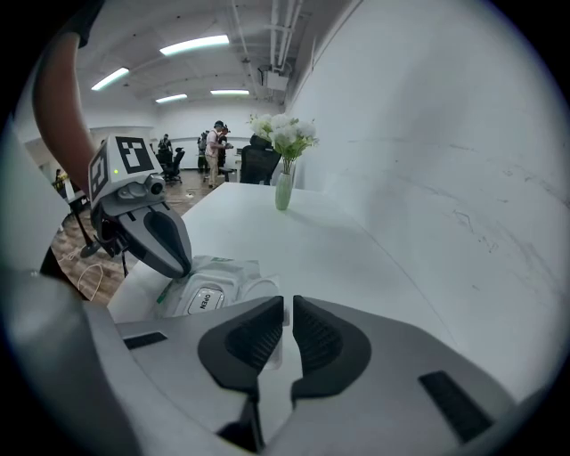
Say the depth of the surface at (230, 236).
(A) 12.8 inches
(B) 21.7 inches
(A)
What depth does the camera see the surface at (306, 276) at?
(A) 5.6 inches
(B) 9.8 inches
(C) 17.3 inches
(B)
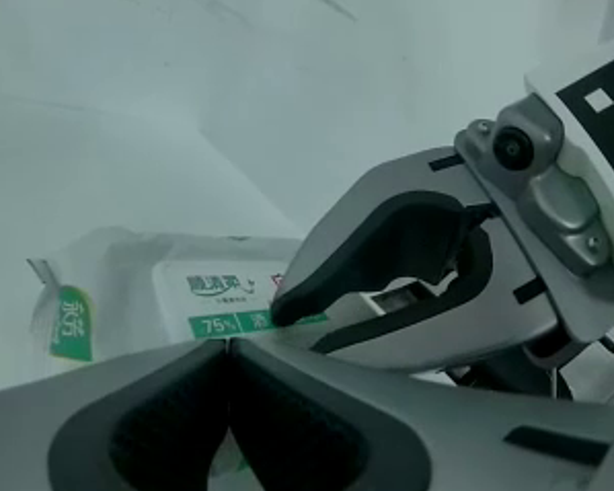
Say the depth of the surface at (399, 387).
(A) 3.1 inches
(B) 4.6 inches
(A)
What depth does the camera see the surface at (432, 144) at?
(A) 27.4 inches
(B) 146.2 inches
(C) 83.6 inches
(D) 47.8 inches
(D)
